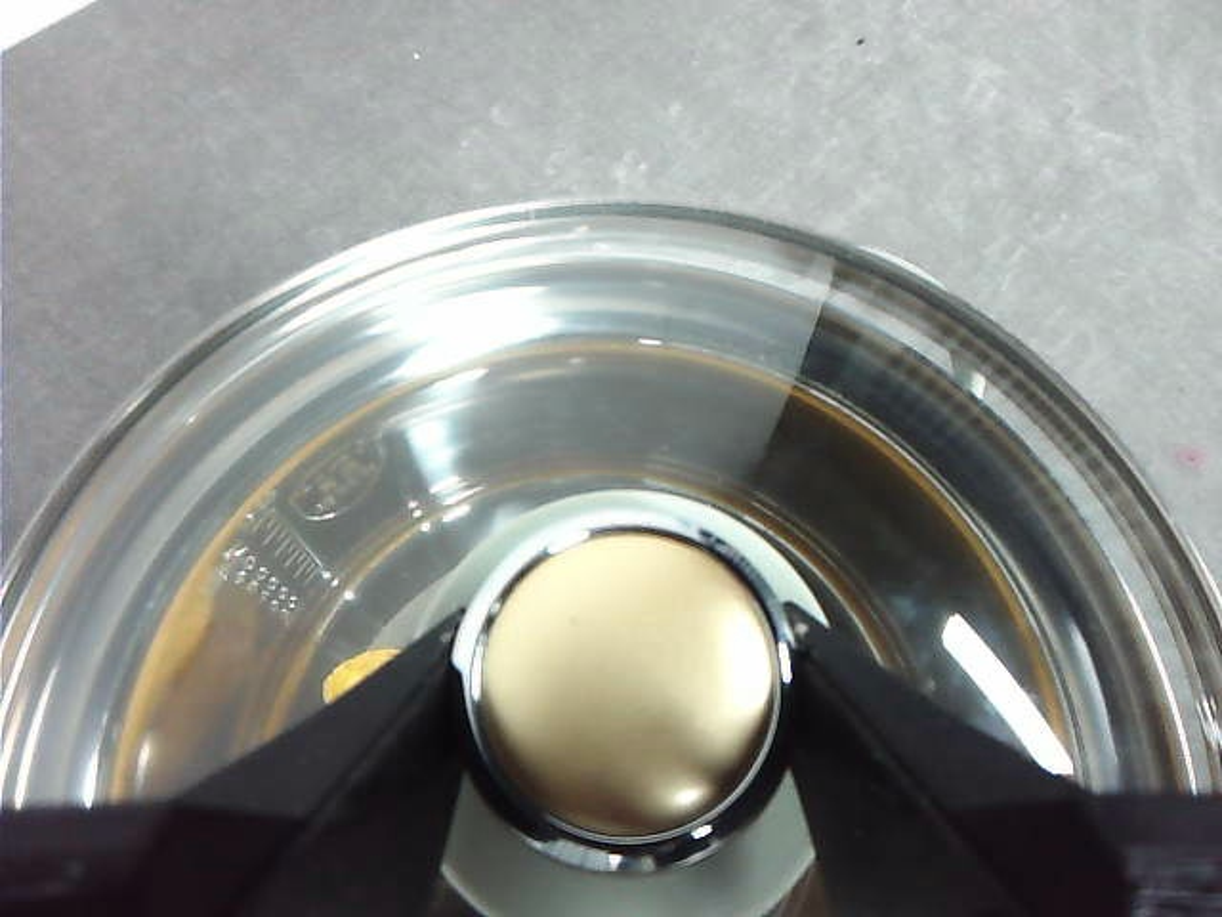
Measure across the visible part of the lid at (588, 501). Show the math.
Real size ≈ 21.2 cm
Edges: (44, 508), (1148, 494)
Apparent size = √((1148 − 44)² + (508 − 494)²) = 1104 px
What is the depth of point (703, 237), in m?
0.19
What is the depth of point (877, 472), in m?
0.19
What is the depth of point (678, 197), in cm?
40.7
